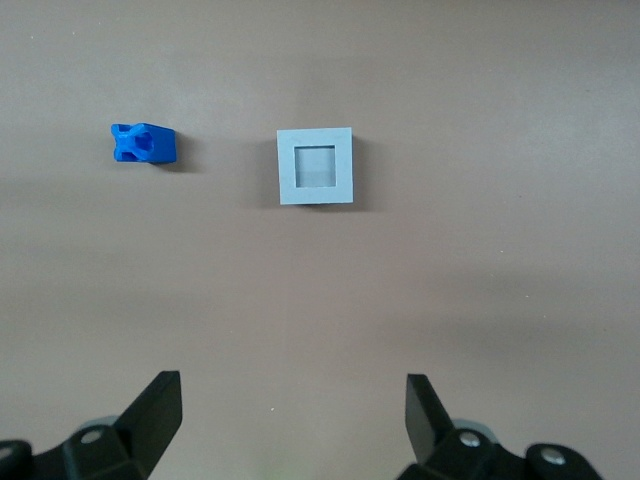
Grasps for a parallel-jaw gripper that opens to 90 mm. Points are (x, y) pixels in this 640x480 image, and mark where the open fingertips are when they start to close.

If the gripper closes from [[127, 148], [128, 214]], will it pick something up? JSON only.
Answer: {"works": false, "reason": "finger_hits_object"}

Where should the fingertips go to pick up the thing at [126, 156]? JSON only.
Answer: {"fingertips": [[142, 109], [142, 177]]}

